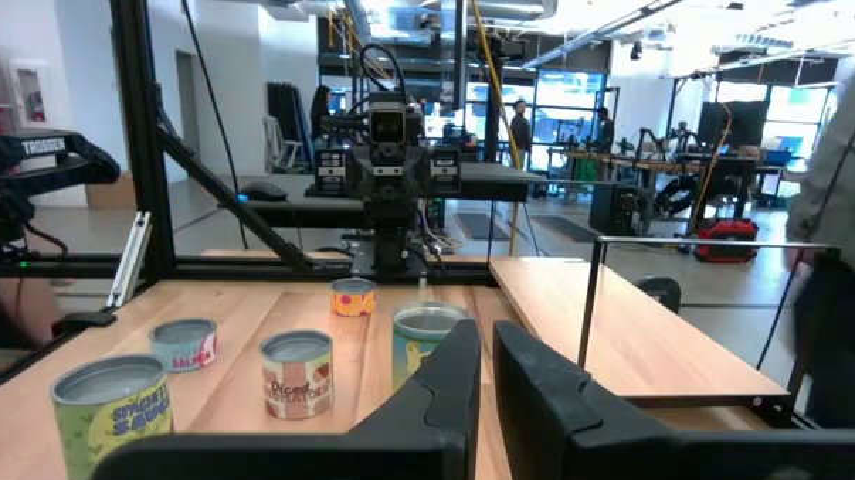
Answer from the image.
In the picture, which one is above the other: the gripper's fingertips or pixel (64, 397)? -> the gripper's fingertips
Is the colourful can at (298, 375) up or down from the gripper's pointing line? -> down
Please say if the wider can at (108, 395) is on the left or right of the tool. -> left
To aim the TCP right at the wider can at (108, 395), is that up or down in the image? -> down
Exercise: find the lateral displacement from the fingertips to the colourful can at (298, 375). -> 140 mm to the left
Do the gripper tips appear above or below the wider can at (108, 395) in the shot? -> above
